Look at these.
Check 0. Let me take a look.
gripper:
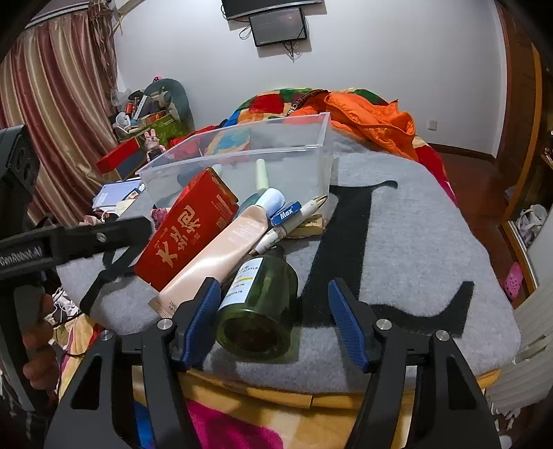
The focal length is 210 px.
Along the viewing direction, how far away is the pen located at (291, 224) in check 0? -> Around 6.9 inches.
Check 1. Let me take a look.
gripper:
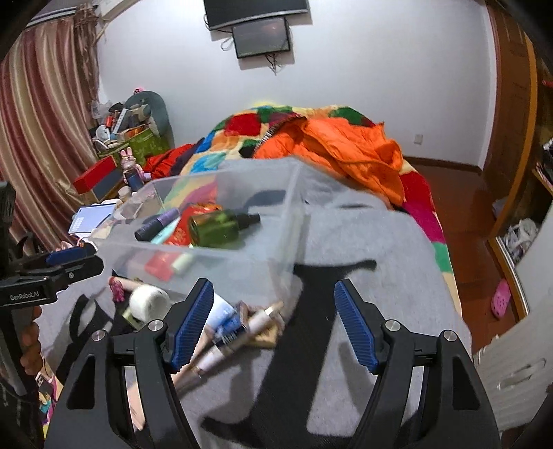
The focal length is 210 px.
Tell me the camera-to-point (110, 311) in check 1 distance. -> The camera is 7.7 inches from point (110, 311) in check 1.
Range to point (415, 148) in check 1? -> Approximately 59.6 inches.
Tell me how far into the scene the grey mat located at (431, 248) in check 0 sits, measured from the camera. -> About 6.1 inches from the camera.
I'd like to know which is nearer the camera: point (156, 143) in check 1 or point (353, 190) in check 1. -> Point (353, 190) in check 1 is nearer.
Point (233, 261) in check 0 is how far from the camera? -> Roughly 6.4 inches from the viewpoint.
